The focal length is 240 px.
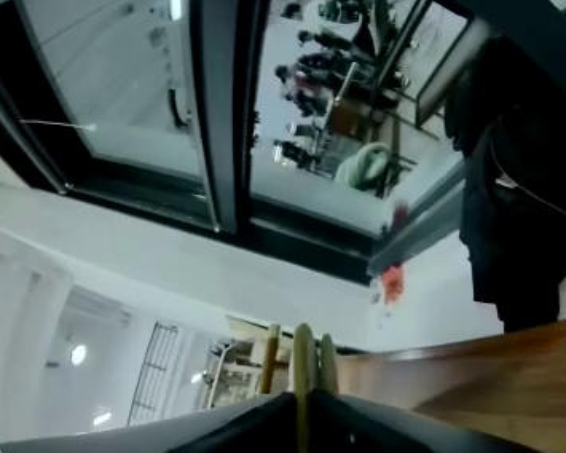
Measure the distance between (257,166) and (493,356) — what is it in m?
1.132

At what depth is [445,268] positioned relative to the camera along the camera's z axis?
22.40 inches

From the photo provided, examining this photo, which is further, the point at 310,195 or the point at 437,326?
the point at 310,195

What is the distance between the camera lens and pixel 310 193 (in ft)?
3.654

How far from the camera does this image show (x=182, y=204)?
950mm

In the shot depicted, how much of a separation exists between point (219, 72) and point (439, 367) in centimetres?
53.2

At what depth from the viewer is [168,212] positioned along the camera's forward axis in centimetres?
93.2

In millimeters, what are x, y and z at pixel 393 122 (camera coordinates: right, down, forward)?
(1290, -1307, 2743)

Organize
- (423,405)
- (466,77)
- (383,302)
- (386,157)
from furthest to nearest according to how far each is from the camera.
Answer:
(386,157)
(383,302)
(466,77)
(423,405)

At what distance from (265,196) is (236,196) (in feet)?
0.979

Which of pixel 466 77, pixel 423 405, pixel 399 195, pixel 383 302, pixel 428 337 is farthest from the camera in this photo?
pixel 399 195

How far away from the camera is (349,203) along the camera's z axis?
1127mm

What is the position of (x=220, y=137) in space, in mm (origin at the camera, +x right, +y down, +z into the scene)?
(-141, -204, 551)

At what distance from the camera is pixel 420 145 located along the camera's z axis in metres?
1.958

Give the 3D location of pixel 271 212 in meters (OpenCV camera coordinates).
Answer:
(-0.047, -0.057, 1.027)

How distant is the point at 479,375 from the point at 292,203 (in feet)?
3.208

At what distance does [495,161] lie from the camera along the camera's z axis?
0.313 meters

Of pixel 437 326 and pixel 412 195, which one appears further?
pixel 412 195

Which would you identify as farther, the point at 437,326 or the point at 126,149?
the point at 126,149

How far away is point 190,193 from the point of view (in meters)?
0.976

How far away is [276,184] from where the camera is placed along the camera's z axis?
1111 mm

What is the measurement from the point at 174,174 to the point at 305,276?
27.33 inches

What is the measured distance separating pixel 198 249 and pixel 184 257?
0.206 feet
